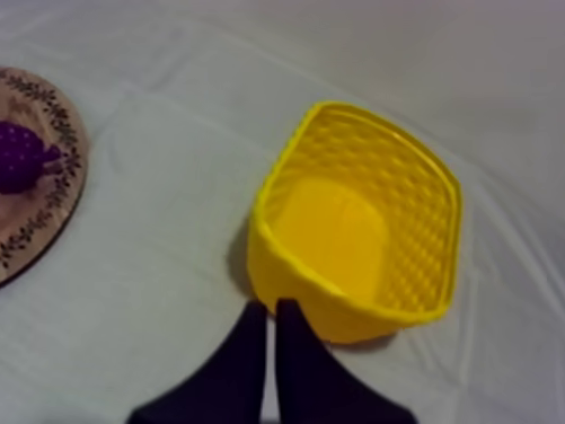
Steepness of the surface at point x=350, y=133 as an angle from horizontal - 84 degrees
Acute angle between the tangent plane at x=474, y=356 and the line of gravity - 90 degrees
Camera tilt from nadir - 39 degrees
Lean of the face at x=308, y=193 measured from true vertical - 85 degrees
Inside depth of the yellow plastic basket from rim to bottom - 10.3 cm
